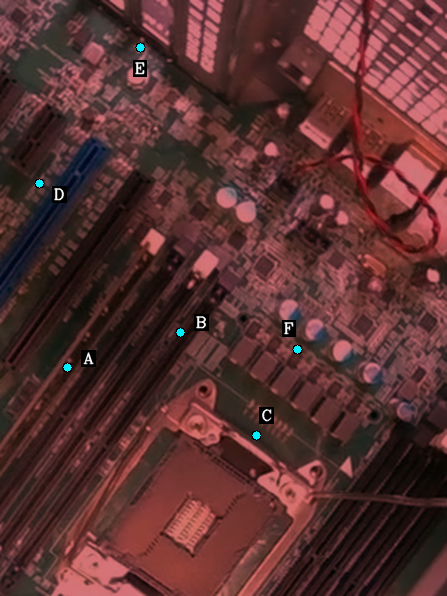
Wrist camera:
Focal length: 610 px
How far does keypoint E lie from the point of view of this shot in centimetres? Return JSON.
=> {"value_cm": 24.6}
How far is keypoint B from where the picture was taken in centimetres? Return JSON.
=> {"value_cm": 24.0}
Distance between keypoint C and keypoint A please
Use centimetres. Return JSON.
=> {"value_cm": 8.0}
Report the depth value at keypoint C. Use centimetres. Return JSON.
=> {"value_cm": 24.4}
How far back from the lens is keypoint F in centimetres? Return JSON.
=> {"value_cm": 24.6}
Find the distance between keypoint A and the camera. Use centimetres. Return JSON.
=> {"value_cm": 23.6}
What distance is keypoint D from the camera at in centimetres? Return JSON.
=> {"value_cm": 24.0}
